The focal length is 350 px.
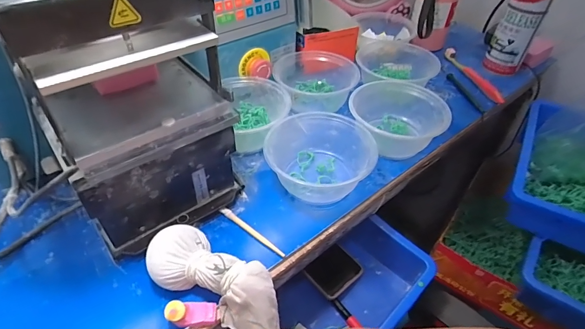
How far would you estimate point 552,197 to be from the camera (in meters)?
0.565

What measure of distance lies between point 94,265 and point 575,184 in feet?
2.311

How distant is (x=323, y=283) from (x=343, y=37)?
1.406 feet

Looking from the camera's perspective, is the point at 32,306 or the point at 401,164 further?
the point at 401,164

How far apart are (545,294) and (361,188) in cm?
30.6

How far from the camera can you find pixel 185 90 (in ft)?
1.145

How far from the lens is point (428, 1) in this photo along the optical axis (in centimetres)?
64.8

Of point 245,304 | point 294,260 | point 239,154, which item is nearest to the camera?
point 245,304

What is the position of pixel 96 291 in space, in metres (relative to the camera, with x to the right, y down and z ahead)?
(-0.198, 0.129, 0.357)

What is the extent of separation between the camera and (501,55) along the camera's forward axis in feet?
2.111

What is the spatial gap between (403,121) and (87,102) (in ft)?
1.371

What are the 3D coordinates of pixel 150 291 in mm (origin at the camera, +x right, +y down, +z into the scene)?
(-143, 128, 354)

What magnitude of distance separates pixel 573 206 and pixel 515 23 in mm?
319

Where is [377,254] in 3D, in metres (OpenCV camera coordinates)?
(0.127, 0.135, 0.526)

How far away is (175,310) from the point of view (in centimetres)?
32.2

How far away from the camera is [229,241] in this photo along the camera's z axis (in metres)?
0.399

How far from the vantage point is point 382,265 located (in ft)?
1.731

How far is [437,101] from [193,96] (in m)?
0.338

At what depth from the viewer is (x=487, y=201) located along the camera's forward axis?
742mm

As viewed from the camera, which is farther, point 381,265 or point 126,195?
point 381,265

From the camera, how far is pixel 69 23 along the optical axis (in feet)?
0.744

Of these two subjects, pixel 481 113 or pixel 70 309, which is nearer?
pixel 70 309

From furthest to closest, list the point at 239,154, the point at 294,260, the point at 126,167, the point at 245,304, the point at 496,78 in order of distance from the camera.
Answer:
the point at 496,78
the point at 239,154
the point at 294,260
the point at 245,304
the point at 126,167
